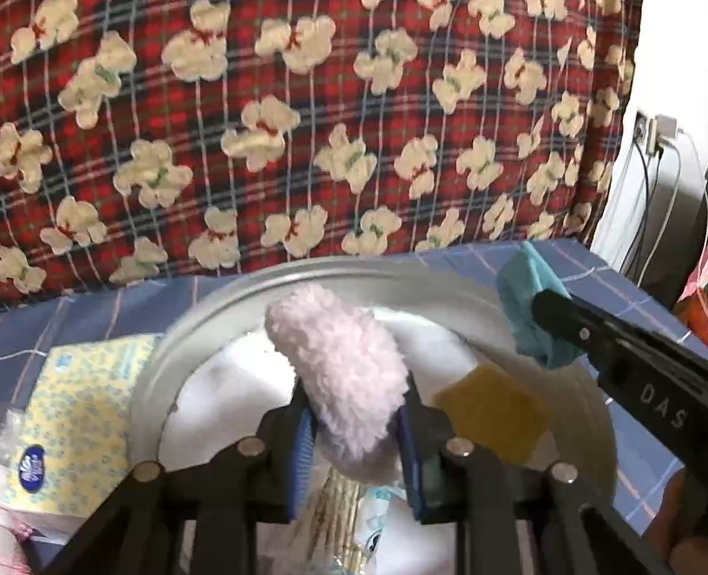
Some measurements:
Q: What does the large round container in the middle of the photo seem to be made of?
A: Silvery metal
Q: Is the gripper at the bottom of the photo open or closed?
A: It is partly closed, with its jaws around a fluffy object.
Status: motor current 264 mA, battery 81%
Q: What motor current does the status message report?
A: 264 mA
Q: How far off is the round metal basin at (229, 302) from whoever took this picture (centimetres)?
A: 23.9
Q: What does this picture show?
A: A gripper holds a fluffy pale pink object over a round metal basin, with a patterned yellow box to the left, a hand-held tool gripping a blue-green cloth to the right, and a red plaid fabric with bears behind.
Q: What's the depth to the spot at pixel (371, 521) (centimetres)?
A: 13.8
